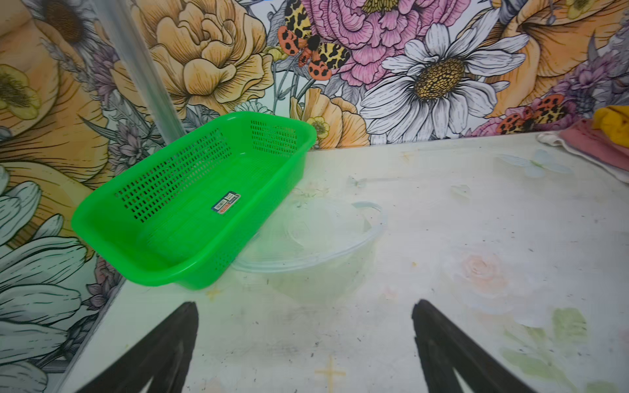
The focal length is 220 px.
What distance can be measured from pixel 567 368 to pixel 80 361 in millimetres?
550

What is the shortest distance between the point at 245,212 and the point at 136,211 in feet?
0.823

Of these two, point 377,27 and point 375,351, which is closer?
point 375,351

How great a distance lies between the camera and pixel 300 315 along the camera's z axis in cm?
28.8

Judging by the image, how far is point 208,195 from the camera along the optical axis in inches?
18.38

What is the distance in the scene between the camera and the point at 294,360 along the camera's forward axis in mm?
254

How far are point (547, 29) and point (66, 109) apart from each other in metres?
0.866

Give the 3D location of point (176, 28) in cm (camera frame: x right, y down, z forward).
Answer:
(-25.7, -29.9, 43.8)

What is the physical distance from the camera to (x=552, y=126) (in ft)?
1.845

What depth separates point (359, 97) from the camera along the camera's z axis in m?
0.520

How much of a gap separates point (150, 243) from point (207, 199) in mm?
121

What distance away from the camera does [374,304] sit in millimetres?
288

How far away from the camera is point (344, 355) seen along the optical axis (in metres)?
0.253

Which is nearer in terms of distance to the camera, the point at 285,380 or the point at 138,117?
the point at 285,380

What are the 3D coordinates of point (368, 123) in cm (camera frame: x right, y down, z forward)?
(15.6, -15.5, 55.9)

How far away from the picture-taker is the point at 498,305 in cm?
27.5

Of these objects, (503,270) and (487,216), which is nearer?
(503,270)

